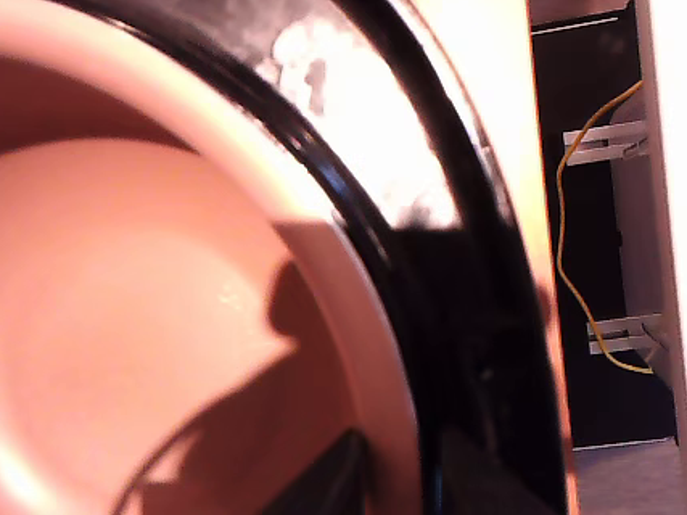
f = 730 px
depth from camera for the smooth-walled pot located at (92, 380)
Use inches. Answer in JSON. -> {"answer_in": 6.4}
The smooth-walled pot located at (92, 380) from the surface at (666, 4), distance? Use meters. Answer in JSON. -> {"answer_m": 0.189}
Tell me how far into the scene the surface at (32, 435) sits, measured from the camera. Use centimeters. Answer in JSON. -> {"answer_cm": 16.4}
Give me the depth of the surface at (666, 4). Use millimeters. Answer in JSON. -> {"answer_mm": 214}
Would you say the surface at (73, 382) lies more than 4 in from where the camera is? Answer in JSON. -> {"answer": true}
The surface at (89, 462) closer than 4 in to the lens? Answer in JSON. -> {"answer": false}
